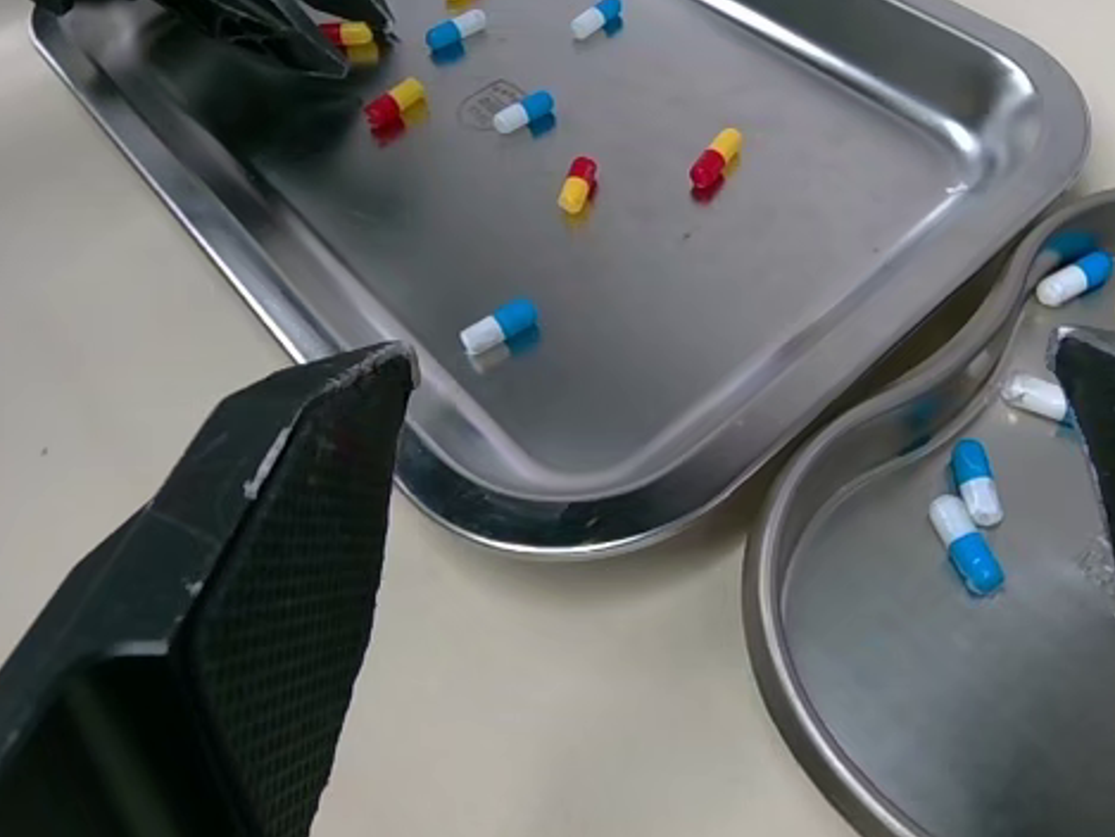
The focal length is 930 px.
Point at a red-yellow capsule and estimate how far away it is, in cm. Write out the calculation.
Position in the image: (386, 112)
Edges: (369, 124), (422, 88)
Span in pixels = sqrt((422 - 369)**2 + (124 - 88)**2) = 64 px
Actual span ~ 2.1 cm
Distance = focal length * actual span / span in pixels = 930 * 2.1 / 64 = 30.5 cm
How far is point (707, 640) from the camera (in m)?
0.179
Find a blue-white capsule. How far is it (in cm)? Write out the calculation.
Position in the image: (1087, 274)
Edges: (1037, 297), (1112, 261)
Span in pixels = sqrt((1112 - 1037)**2 + (297 - 261)**2) = 83 px
Actual span ~ 2.1 cm
Distance = focal length * actual span / span in pixels = 930 * 2.1 / 83 = 23.5 cm
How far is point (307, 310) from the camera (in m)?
0.218
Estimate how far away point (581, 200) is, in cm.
26.2
